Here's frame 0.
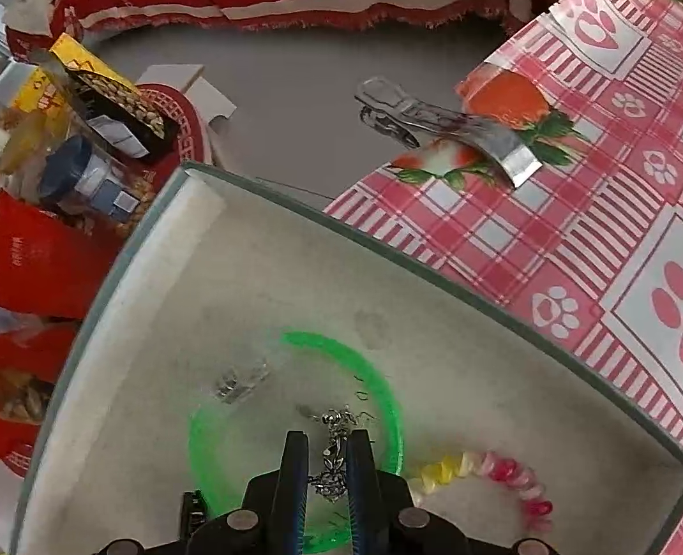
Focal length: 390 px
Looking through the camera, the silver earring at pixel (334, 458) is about 120 mm away.
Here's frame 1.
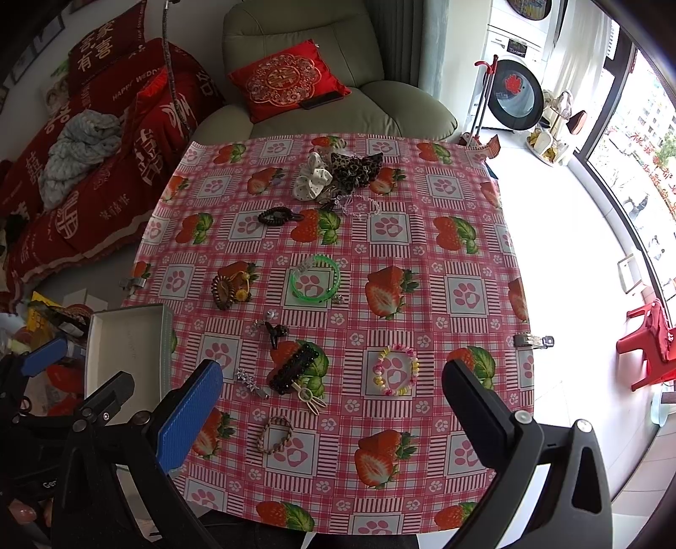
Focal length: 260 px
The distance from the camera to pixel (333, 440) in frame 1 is 305 mm.
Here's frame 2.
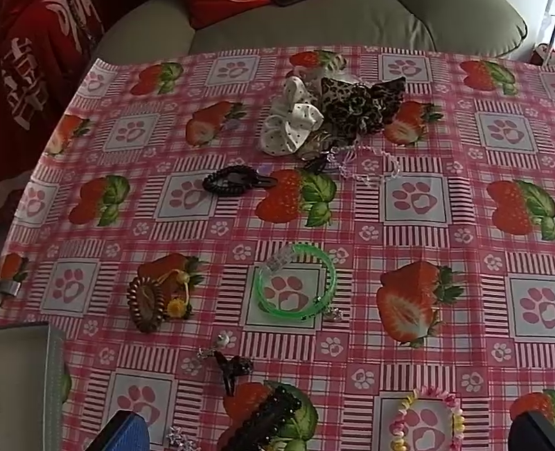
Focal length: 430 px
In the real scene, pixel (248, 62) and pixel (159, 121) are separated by 166 mm, point to point.
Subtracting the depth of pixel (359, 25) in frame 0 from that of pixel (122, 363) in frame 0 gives -712 mm.
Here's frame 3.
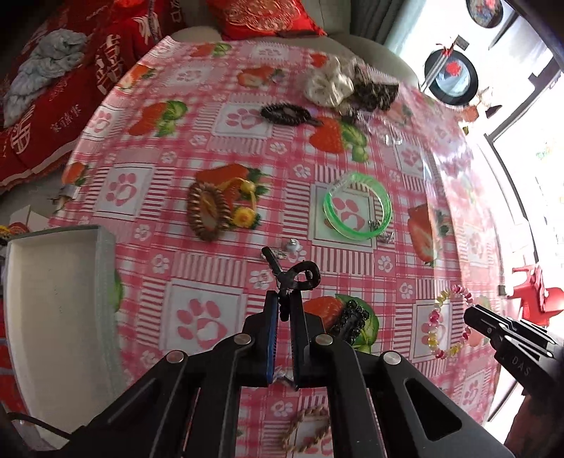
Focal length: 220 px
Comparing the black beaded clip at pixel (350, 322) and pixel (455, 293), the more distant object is pixel (455, 293).
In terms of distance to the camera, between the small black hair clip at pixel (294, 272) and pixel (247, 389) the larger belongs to pixel (247, 389).
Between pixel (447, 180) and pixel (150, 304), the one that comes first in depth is pixel (150, 304).
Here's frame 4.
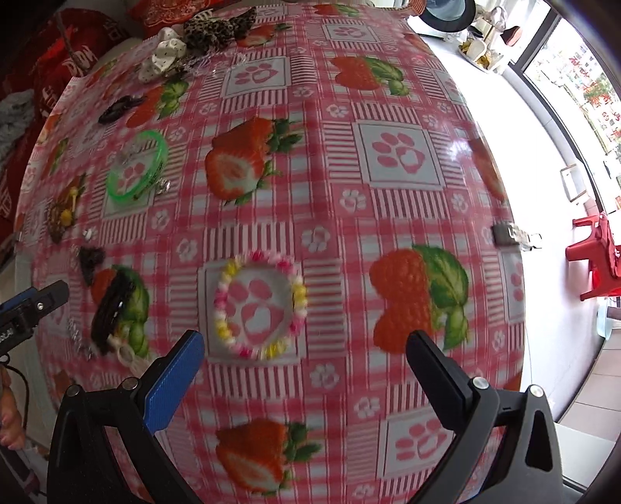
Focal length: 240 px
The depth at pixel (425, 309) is 155 mm.
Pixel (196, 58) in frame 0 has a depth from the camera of 1161 mm.
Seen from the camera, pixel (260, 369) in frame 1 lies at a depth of 352 mm.
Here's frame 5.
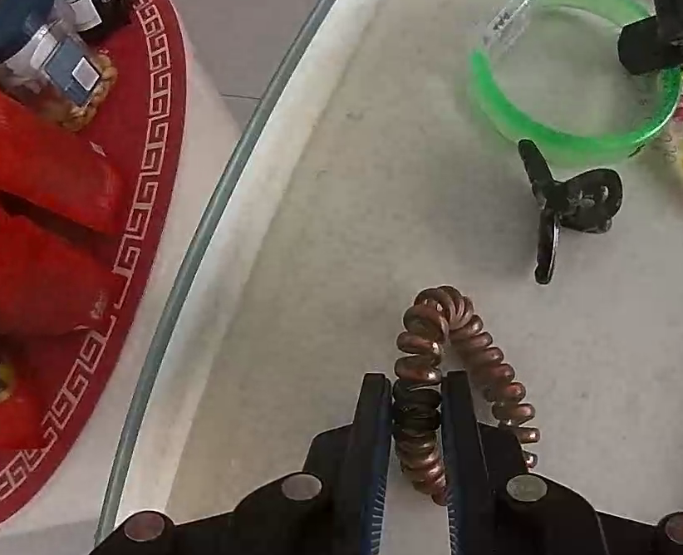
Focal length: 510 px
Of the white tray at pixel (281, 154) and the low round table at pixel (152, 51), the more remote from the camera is the low round table.
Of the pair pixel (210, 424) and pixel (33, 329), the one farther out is pixel (33, 329).
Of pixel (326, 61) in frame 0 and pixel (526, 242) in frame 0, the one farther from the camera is pixel (326, 61) in frame 0.
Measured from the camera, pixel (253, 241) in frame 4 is 164 mm away.
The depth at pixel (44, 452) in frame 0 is 127 mm.
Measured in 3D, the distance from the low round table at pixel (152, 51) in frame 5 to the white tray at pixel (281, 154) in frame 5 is 419 mm.
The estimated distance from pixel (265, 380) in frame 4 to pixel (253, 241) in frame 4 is 97 mm.
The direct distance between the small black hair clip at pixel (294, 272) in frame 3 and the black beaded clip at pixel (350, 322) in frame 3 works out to 96 mm.
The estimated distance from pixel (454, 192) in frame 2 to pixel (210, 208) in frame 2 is 269 mm.
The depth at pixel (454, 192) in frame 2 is 435 mm.
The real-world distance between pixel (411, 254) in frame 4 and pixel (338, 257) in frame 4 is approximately 54 mm.
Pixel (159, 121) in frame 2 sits 587 mm from the camera.
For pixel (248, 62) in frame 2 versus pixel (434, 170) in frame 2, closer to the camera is pixel (434, 170) in frame 2.
